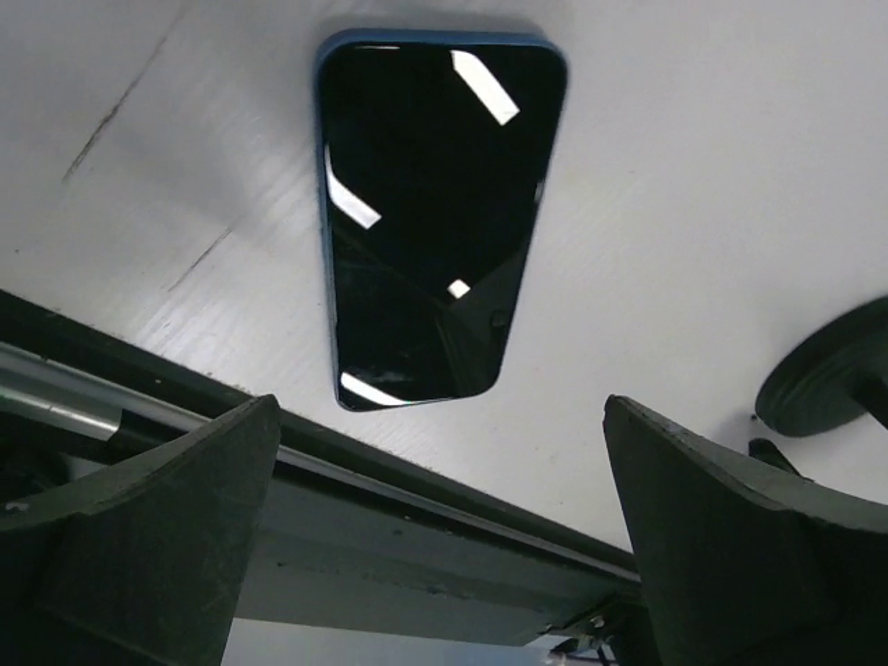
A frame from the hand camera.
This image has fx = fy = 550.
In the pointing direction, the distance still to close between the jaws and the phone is 6.2cm.
